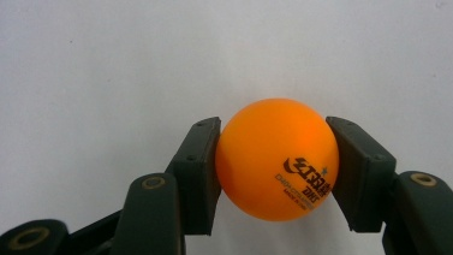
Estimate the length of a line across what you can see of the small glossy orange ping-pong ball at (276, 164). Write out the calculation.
Actual size ≈ 4.2 cm
Opposite edges: (276, 99), (276, 220)
Apparent size = 220 - 99 = 121 px
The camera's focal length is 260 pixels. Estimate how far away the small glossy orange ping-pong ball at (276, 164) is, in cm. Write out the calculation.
Distance = focal length × actual size / apparent size = 260 × 4.2 / 121 = 9.0 cm
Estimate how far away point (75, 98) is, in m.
0.132
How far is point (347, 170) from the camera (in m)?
0.087
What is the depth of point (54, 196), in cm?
12.9
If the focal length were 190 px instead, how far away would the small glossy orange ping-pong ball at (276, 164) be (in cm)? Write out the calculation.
Distance = focal length × actual size / apparent size = 190 × 4.2 / 121 = 6.6 cm
